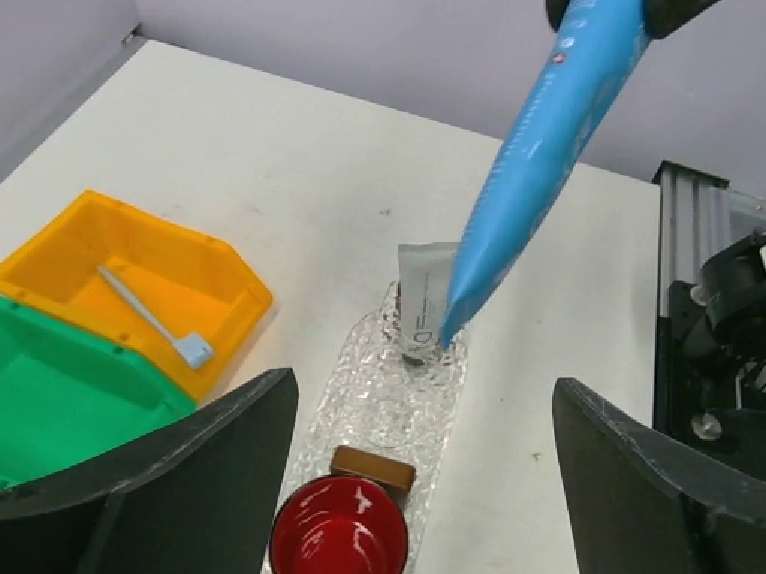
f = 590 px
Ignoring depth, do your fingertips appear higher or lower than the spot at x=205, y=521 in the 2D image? higher
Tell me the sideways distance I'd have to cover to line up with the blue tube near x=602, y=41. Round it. 5 centimetres to the right
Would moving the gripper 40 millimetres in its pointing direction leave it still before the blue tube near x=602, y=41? yes
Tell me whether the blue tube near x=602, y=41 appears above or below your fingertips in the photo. above
